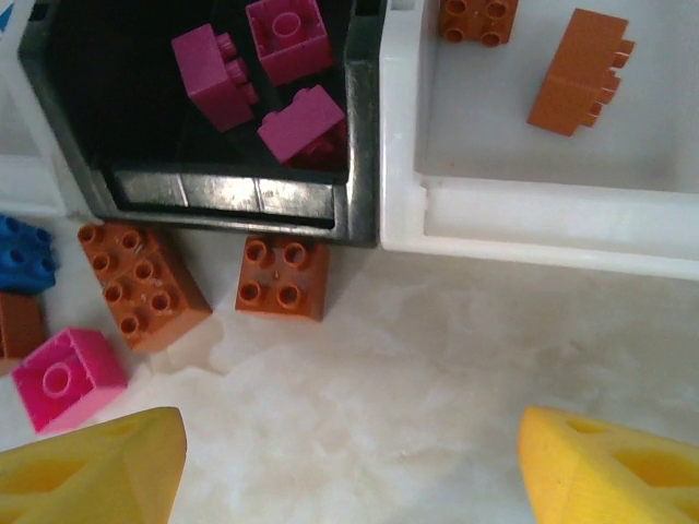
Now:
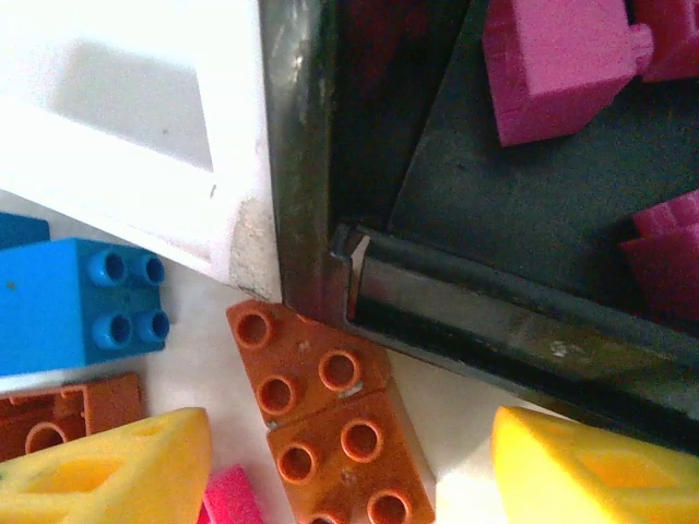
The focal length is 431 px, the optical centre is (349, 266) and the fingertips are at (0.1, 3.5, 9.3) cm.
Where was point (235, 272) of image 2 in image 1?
[67, 204]
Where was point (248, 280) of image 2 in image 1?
[74, 206]
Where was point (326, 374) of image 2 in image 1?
[124, 244]
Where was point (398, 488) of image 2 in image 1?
[163, 290]
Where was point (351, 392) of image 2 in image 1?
[138, 250]
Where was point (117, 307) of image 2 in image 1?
[15, 246]
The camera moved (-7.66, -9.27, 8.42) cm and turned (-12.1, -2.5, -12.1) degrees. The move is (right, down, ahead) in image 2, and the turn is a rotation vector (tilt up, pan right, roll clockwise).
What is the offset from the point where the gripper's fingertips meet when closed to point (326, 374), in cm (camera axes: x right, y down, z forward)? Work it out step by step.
In image 1: (124, 244)
Lens distortion: small
With the camera's turn undone = (124, 244) rotated by (12.1, 2.5, 12.1) degrees = (157, 106)
Parallax in y = 106 − 374 = -268 px
Pixels from centre = 106 − 266 = -160 px
Depth = (focal length × move down − pixels from centre × move ahead) / parallax = (431 × (-9.27) − (-160) × 8.42) / (-268) = (-3995.37 − (-1347.2)) / (-268) = -2648.17 / (-268) = 9.9 cm
Right of the camera = (x − centre x) × depth / focal length = (326 − 349) × 9.9 / 431 = -0.5 cm
Down from the camera = (y − centre y) × depth / focal length = (374 − 266) × 9.9 / 431 = 2.5 cm
From the fingertips = (right, down, depth) − fingertips = (-0.5, 2.5, 9.9) − (0.1, 3.5, 9.3) = (-0.6, -1.0, 0.6) cm
Would the fingertips close on that exact spot? maybe
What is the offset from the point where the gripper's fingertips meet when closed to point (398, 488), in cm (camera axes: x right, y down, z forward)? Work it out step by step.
In image 1: (163, 290)
Lens distortion: small
With the camera's turn undone = (163, 290) rotated by (12.1, 2.5, 12.1) degrees = (190, 161)
Parallax in y = 161 − 488 = -327 px
Pixels from centre = 161 − 266 = -105 px
Depth = (focal length × move down − pixels from centre × move ahead) / parallax = (431 × (-9.27) − (-105) × 8.42) / (-327) = (-3995.37 − (-884.1)) / (-327) = -3111.27 / (-327) = 9.5 cm
Right of the camera = (x − centre x) × depth / focal length = (398 − 349) × 9.5 / 431 = 1.1 cm
Down from the camera = (y − centre y) × depth / focal length = (488 − 266) × 9.5 / 431 = 4.9 cm
From the fingertips = (right, down, depth) − fingertips = (1.1, 4.9, 9.5) − (0.1, 3.5, 9.3) = (1.0, 1.4, 0.2) cm
Would the fingertips close on that exact spot? maybe
